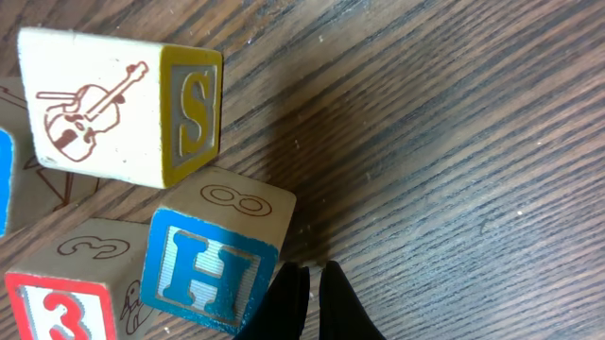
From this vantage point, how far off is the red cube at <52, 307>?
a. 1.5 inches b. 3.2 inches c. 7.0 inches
b. 3.2 inches
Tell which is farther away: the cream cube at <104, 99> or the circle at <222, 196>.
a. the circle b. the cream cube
a. the circle
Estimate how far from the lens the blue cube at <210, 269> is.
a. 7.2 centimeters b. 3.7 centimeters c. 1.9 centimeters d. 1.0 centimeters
a. 7.2 centimeters
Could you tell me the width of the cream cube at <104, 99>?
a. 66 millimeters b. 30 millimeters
b. 30 millimeters
